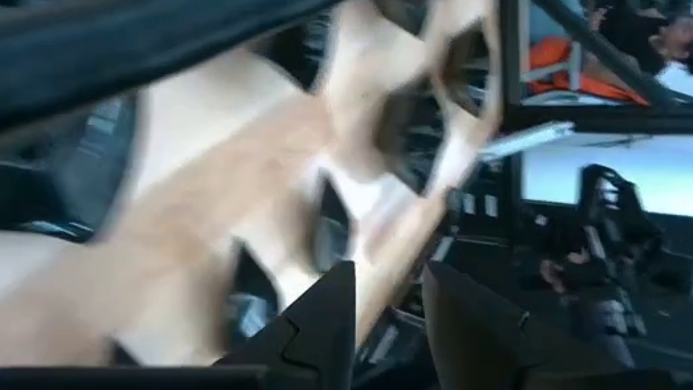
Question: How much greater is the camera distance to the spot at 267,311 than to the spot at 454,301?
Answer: 18.2cm

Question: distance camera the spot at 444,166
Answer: 52.2cm

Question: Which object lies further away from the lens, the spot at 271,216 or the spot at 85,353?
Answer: the spot at 271,216

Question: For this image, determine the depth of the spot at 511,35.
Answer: 65.7cm

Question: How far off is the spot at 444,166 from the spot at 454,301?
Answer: 45.4cm

